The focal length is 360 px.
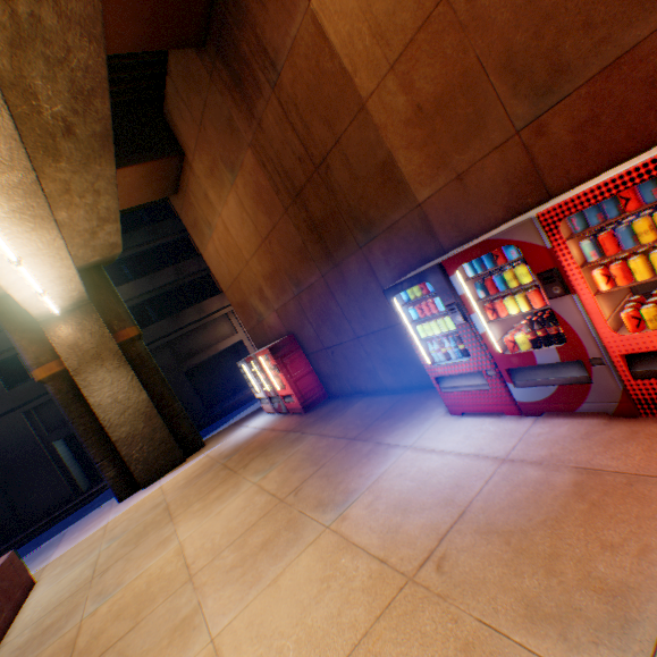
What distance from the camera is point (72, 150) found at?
6408mm

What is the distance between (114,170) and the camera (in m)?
7.52

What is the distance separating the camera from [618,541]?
2.32m

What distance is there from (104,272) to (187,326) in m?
11.5

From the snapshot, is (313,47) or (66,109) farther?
(66,109)

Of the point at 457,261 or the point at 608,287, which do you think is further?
the point at 457,261

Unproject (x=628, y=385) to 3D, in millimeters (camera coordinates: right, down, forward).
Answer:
(2630, 497, 3177)

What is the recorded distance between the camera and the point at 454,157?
14.0 feet

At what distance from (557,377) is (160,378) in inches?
488

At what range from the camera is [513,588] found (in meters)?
2.41

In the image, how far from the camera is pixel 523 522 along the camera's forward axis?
2.84 meters

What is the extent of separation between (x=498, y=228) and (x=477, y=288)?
0.71 metres

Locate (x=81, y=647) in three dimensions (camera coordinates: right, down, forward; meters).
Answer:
(-3.14, 4.05, 4.64)

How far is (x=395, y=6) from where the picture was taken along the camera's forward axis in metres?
3.98

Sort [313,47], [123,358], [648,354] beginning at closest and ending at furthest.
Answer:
[648,354], [313,47], [123,358]

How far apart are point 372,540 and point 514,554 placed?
1.39 meters

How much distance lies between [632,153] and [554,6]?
4.60 ft

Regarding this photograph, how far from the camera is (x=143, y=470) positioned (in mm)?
11700

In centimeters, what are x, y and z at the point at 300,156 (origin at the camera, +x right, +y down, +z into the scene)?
(-50, -302, 634)

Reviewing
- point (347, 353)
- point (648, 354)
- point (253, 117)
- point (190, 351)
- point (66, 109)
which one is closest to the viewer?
point (648, 354)

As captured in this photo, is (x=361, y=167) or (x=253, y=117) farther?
(x=253, y=117)

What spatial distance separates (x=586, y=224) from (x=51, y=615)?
9349 millimetres

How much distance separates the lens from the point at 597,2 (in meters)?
2.83
